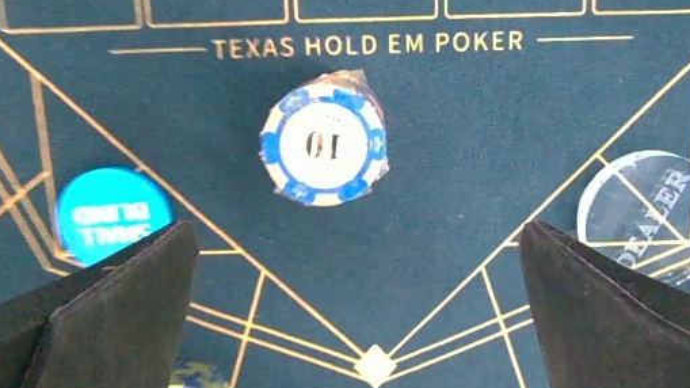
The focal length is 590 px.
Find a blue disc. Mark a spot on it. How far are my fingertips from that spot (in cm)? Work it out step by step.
Where the fingertips would meet: pixel (361, 227), depth: about 14.9 cm
Blue disc: pixel (114, 208), depth: about 25.8 cm
Ahead = object depth - fingertip depth = 25.8 - 14.9 = 10.9 cm
Right of the fingertips: about -11.1 cm
Down from the fingertips: about 0.5 cm
Total distance = sqrt(ahead^2 + right^2 + down^2) = sqrt(10.9^2 + (-11.1)^2 + 0.5^2) = 15.6 cm
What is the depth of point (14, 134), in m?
0.257
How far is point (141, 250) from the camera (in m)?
0.116
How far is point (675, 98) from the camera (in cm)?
25.4
